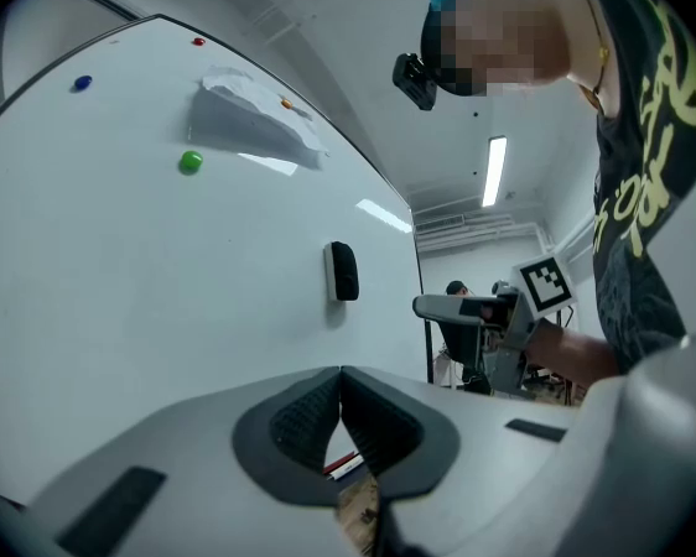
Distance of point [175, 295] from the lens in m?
about 0.150 m
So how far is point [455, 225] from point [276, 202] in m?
about 4.338 m
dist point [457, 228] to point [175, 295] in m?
about 4.525 m
